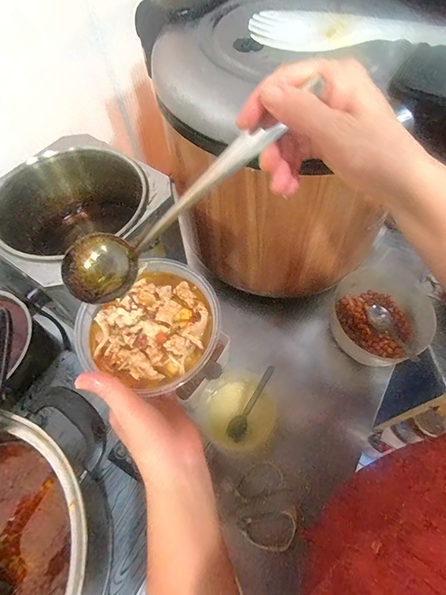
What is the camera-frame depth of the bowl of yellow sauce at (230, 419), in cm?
52.8
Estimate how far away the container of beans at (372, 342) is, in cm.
58.4
